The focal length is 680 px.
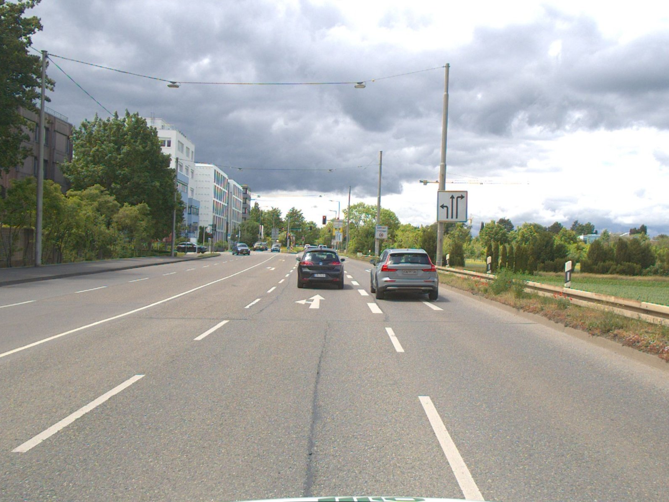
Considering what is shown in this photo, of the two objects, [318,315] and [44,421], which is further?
[318,315]

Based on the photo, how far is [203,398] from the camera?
6.81 metres

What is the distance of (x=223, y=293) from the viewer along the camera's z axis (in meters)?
21.8

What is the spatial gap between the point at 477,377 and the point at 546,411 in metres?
1.74

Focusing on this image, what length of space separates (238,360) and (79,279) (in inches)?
858

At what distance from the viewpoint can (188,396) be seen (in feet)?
22.7

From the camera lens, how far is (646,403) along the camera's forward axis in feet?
22.4

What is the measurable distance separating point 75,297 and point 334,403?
14614mm

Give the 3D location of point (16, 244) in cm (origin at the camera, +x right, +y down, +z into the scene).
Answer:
(-1583, -29, 3361)

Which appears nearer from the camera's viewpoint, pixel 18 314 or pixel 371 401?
pixel 371 401

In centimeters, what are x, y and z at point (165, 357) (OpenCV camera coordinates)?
(-228, 138, 915)

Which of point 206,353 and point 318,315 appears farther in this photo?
point 318,315

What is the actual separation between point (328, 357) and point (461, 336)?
3221 mm

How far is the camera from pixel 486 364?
8987 mm

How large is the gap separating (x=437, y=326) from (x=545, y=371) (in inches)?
186

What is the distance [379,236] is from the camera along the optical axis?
2674 inches

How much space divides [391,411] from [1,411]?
11.8 ft

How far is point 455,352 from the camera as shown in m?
10.2

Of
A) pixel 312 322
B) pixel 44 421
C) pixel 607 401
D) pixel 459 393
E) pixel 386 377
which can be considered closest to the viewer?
pixel 44 421

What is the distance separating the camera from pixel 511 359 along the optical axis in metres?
9.35

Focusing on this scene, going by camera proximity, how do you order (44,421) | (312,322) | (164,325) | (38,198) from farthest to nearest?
(38,198) → (312,322) → (164,325) → (44,421)

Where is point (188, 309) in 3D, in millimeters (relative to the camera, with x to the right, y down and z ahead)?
(-3505, 1335, 16242)

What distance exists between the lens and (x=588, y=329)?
1176 centimetres
